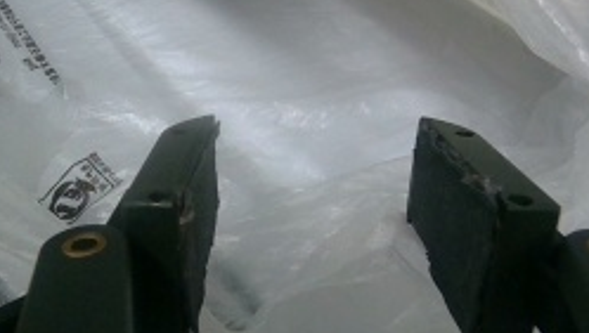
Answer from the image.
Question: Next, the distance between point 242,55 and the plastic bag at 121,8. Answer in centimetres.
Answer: Roughly 5.7 cm

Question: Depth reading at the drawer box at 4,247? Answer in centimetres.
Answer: Drawer box not visible

